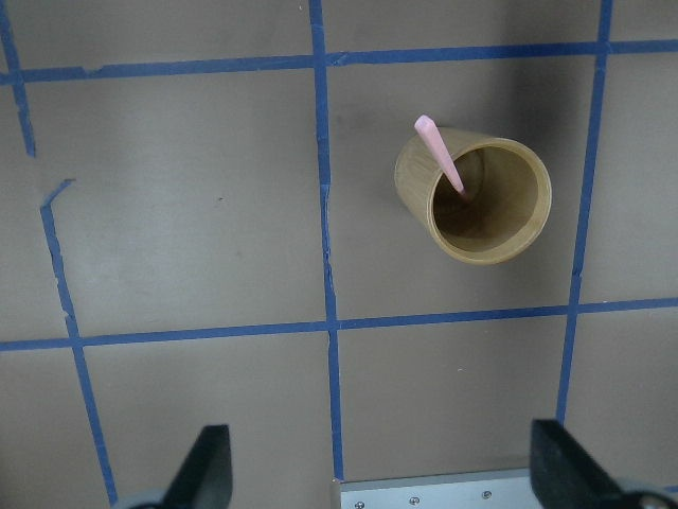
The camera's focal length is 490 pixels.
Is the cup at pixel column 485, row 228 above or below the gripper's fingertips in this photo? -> Above.
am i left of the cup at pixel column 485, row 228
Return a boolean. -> true
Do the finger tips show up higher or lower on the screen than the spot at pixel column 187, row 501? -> Higher.
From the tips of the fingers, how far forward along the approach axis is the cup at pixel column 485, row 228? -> Roughly 21.7 centimeters.
